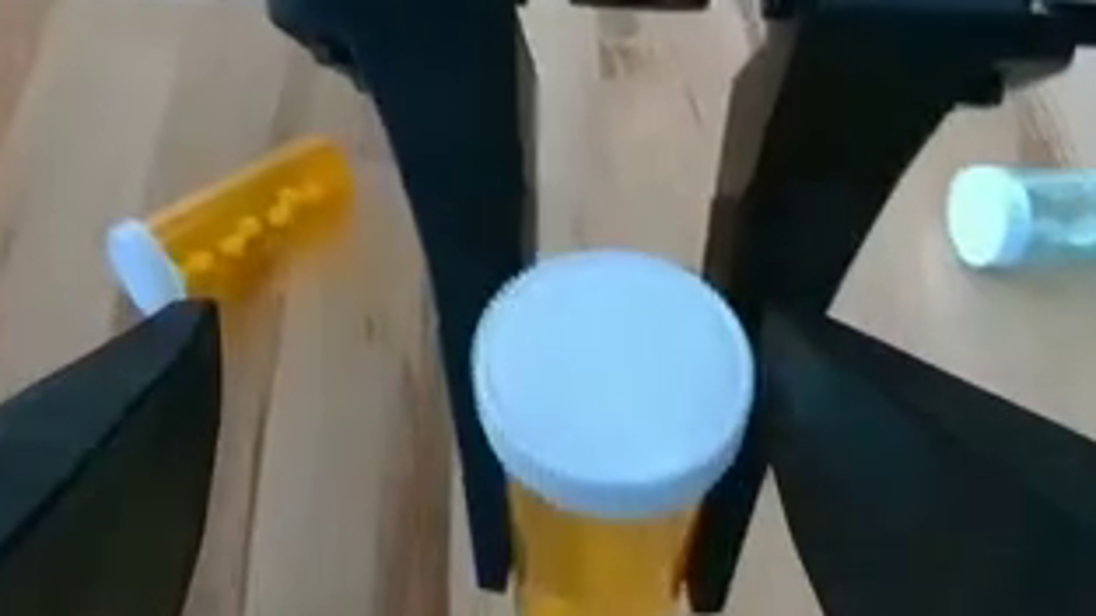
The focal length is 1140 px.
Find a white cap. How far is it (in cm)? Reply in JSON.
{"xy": [607, 341], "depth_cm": 11.1}
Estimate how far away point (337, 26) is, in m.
0.135
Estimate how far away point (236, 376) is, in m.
0.284
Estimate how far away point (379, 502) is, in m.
0.262
